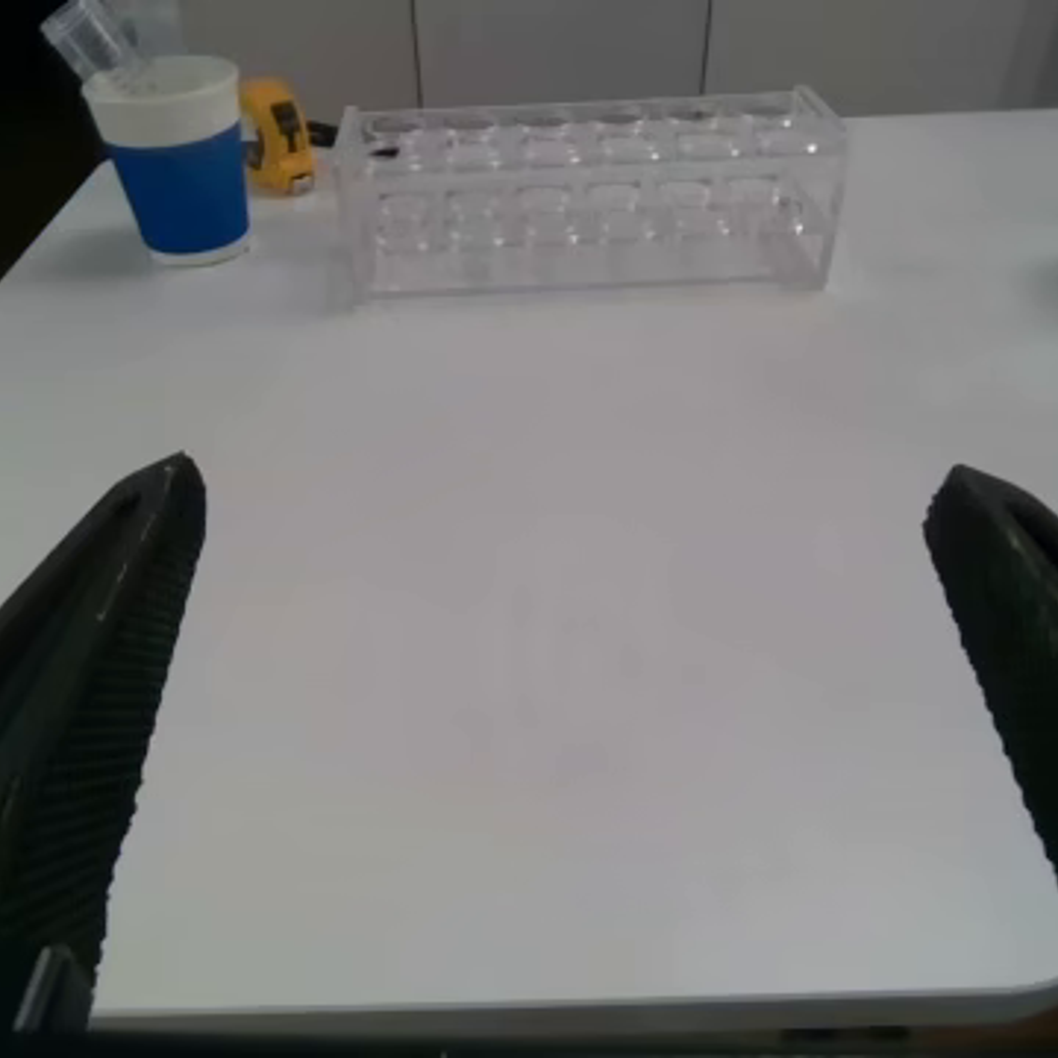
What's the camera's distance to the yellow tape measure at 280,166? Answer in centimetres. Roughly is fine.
58 cm
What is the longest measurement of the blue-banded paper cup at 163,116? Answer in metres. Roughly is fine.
0.11 m
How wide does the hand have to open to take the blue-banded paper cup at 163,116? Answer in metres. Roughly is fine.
0.06 m
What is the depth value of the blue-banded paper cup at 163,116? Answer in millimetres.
462 mm
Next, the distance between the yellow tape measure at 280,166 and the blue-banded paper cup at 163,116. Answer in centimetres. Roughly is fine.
12 cm
